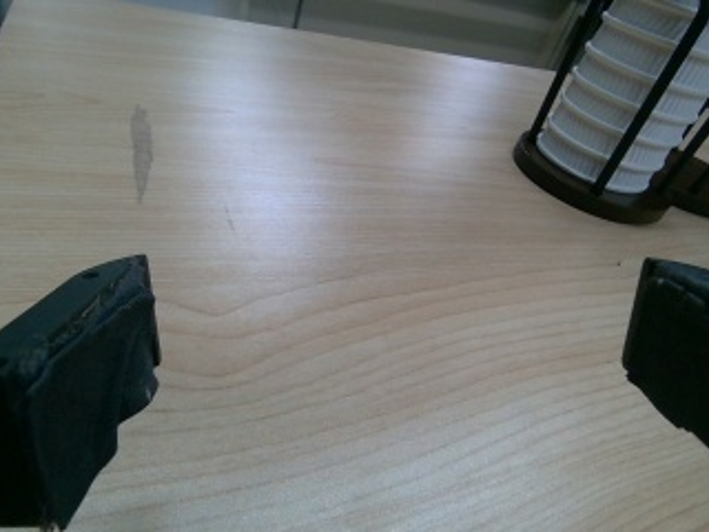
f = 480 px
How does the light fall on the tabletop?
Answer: A soft, pale glare reflects off the far part of the tabletop, while the nearer part looks more evenly lit.
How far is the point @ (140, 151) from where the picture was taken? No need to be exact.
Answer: 9 inches.
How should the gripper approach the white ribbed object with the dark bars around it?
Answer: Move right and forward, then grip gently.
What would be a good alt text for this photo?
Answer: A robot gripper's two dark jaws are open above a light wooden table, with a white ribbed object in a dark frame at the upper right.
